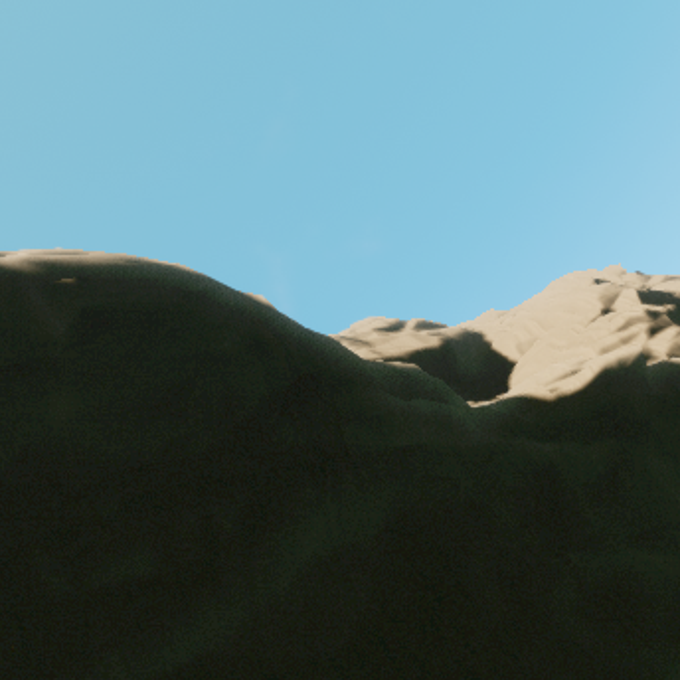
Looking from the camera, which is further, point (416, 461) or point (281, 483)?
point (416, 461)

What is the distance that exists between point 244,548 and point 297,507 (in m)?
2.22

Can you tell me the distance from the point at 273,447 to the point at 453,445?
8091 mm

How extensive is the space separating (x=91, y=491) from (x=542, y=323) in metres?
44.6

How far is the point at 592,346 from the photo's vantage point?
152ft

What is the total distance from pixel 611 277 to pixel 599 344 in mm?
23310

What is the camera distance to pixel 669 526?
26.4 m

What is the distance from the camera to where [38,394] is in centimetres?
2100

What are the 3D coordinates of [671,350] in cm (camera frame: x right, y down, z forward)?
(2358, 74, 4289)

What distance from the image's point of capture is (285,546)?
64.2 feet

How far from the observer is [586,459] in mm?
27315

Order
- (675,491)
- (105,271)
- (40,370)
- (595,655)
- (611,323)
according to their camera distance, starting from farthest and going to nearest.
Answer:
(611,323) → (675,491) → (105,271) → (40,370) → (595,655)

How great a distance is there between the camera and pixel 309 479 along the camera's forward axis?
20.7 m

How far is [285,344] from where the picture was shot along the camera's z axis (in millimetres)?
26583

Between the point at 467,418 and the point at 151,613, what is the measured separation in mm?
15137

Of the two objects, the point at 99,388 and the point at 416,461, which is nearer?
the point at 99,388

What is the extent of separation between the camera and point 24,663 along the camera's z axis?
1487cm

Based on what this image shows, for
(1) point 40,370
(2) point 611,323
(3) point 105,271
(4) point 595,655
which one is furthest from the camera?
(2) point 611,323

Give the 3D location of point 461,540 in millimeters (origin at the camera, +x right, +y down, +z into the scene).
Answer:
(4429, 7106, 22267)

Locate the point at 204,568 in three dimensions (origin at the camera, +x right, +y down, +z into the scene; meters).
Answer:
(-3.55, 6.15, 17.55)

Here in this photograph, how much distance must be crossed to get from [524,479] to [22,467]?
18411mm

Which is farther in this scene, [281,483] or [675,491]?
[675,491]

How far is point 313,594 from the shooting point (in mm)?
19568
